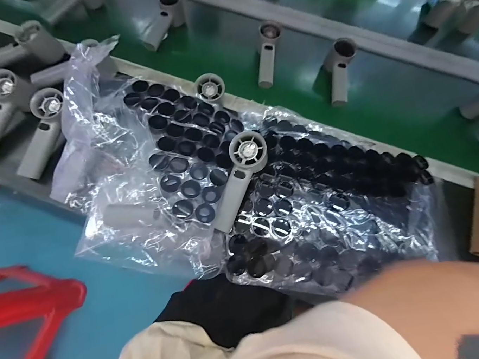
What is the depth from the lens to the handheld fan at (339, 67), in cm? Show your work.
Edge pixels: (344, 38), (332, 105)
True size across the line of sight ≈ 16.3 cm
Size in the image = √((344 - 332)² + (105 - 38)²) = 68 px
Focal length ≈ 200 px
Distance = focal length × true size / size in the image = 200 × 16.3 / 68 = 47.9 cm
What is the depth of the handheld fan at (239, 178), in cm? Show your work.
Edge pixels: (249, 130), (228, 233)
True size across the line of sight ≈ 16.6 cm
Size in the image = √((249 - 228)² + (233 - 130)²) = 105 px
Distance = focal length × true size / size in the image = 200 × 16.6 / 105 = 31.6 cm
